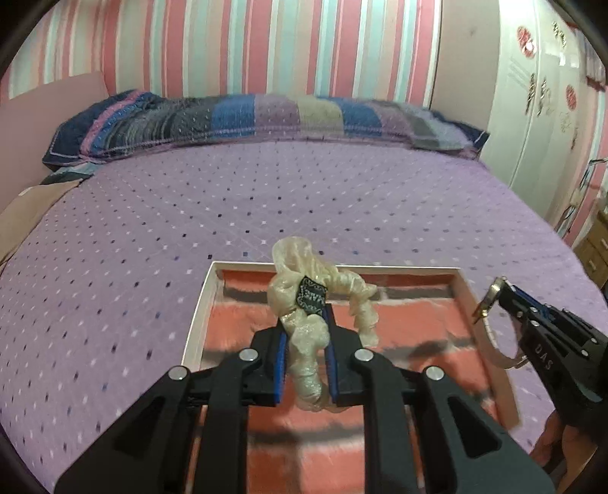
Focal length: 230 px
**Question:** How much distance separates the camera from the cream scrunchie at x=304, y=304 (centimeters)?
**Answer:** 10.7 cm.

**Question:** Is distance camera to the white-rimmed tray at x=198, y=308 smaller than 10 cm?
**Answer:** No.

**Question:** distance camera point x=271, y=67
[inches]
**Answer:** 42.0 in.

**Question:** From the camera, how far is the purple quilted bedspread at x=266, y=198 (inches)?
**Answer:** 17.2 in.

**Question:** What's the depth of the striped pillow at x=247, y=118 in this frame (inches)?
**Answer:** 28.4 in.

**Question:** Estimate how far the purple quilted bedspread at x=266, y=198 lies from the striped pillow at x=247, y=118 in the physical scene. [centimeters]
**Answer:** 48.4 cm.

